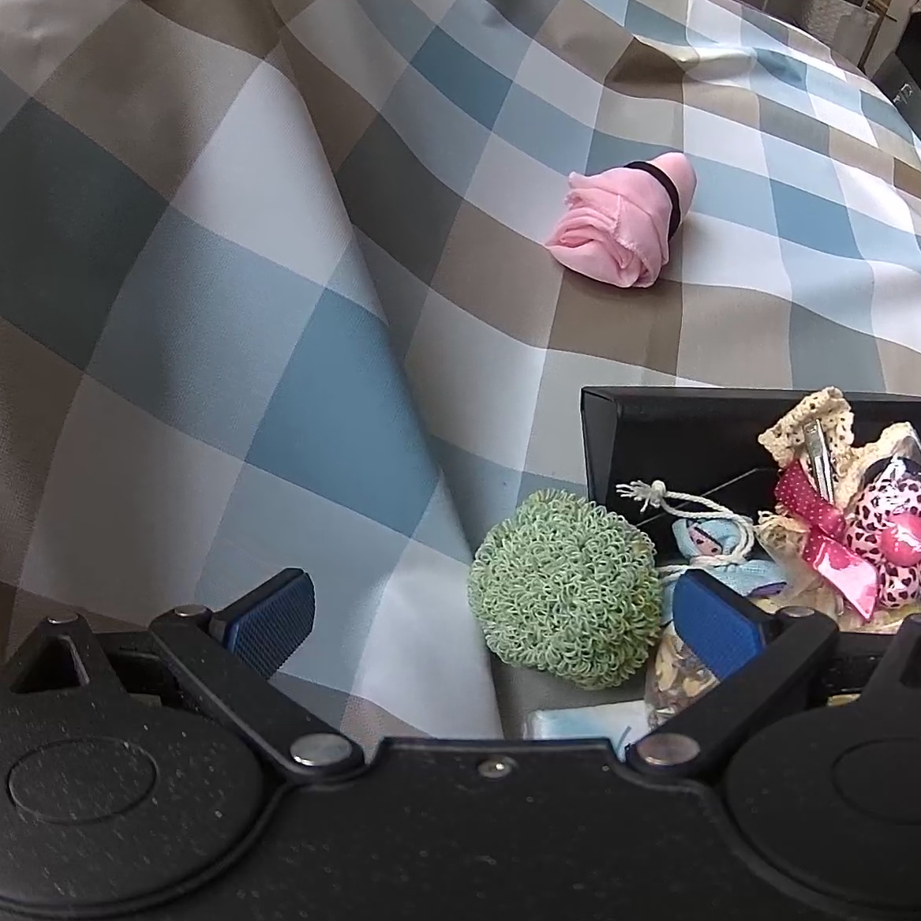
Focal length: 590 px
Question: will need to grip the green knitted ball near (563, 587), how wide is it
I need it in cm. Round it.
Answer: About 6 centimetres

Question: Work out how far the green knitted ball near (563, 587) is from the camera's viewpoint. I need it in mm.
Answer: About 163 millimetres

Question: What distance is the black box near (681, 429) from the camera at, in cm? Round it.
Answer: About 19 centimetres

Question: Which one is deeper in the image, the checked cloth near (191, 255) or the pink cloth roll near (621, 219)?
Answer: The pink cloth roll

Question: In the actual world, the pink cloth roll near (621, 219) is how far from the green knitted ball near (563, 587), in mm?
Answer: About 173 millimetres

